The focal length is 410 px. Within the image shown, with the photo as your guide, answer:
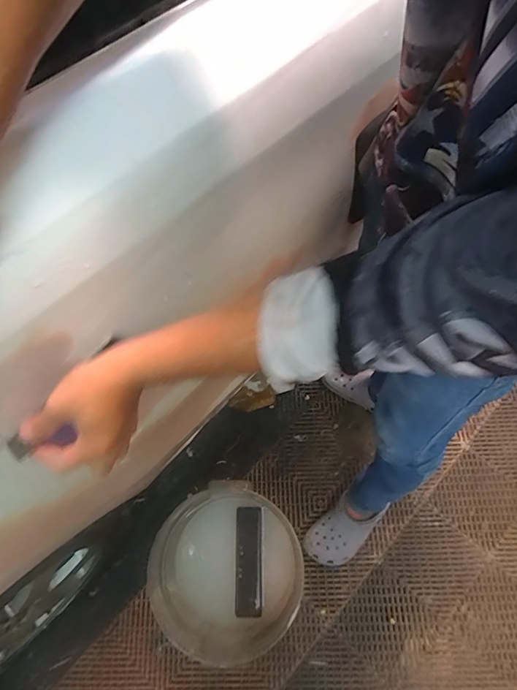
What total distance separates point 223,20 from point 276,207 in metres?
0.19

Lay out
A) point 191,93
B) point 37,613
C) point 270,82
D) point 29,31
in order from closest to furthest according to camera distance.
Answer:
point 29,31 → point 191,93 → point 270,82 → point 37,613

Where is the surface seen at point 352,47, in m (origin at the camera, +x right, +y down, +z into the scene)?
(0.100, -0.318, 0.437)

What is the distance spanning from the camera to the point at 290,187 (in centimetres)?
50.0

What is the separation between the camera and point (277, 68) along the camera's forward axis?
389 mm

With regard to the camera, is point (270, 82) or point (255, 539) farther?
point (255, 539)

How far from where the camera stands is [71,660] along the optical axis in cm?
103.7

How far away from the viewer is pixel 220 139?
0.38 meters

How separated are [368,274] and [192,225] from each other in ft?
0.69

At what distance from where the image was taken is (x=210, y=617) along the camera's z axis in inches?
36.64

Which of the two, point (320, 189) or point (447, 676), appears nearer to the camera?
point (320, 189)

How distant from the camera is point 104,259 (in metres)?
0.36

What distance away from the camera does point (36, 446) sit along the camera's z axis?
39.0 centimetres

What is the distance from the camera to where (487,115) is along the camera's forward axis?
0.21 metres

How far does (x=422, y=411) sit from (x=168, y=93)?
54.5cm

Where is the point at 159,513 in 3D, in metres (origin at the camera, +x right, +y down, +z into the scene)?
(-0.273, 0.464, 1.124)

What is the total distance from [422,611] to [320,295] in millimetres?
1081

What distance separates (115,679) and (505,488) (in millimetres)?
1130

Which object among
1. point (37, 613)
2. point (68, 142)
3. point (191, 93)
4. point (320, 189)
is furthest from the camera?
point (37, 613)

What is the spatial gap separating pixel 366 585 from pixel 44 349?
3.417 feet

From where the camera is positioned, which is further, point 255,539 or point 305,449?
point 305,449

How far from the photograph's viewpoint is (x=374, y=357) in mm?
281

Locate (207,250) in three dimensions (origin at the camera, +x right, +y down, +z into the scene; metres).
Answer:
(-0.056, -0.104, 0.449)
